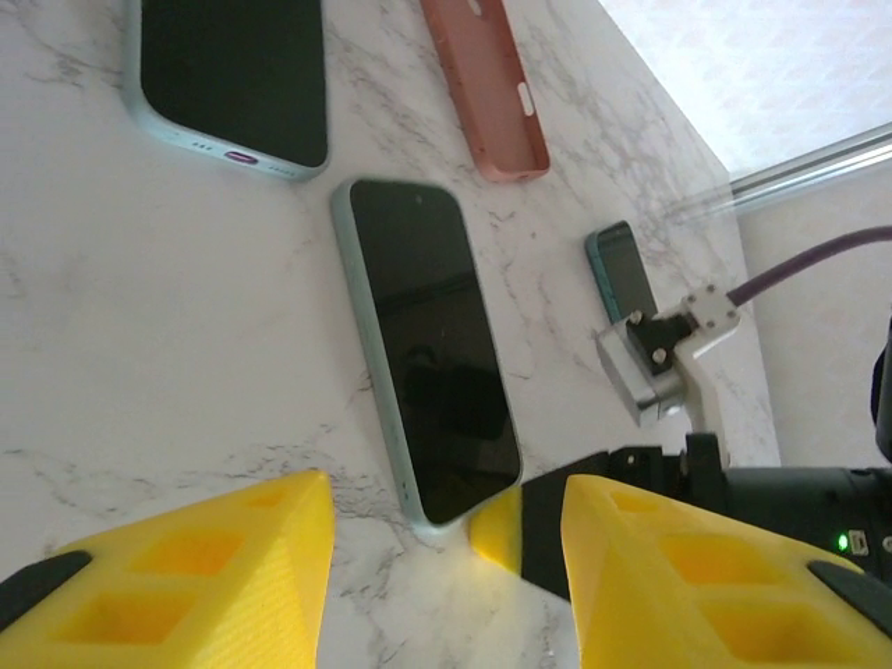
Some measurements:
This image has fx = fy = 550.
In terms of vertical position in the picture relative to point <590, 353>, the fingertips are further down.
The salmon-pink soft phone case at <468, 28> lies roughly 32.3 centimeters from the fingertips.
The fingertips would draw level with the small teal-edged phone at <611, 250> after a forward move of 30.8 centimeters.
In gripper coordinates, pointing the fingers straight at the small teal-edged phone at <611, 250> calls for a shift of 11.5 centimeters to the right and 7.1 centimeters down.
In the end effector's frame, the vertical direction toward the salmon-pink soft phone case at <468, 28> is up.
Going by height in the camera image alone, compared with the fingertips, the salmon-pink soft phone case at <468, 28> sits higher.
